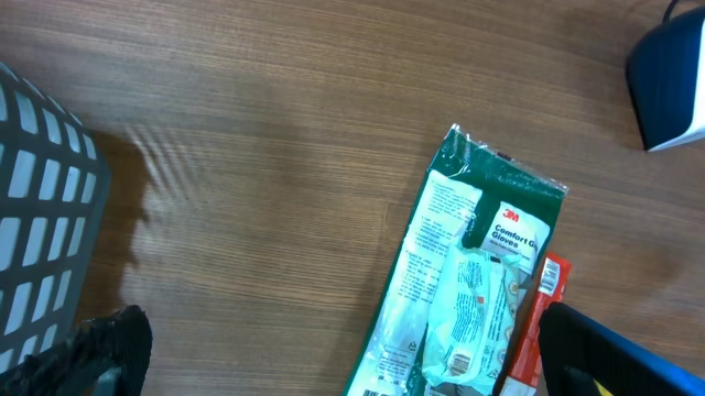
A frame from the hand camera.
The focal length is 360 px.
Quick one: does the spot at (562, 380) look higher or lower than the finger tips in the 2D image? lower
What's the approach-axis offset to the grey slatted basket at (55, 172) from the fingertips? 11.9 centimeters
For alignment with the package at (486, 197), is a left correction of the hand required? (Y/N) N
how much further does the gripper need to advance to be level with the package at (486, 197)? 22.3 centimeters
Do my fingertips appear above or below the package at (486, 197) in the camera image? below
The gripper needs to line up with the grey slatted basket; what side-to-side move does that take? left: 17.1 centimeters
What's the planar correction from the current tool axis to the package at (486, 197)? right: 12.2 centimeters and down: 7.0 centimeters
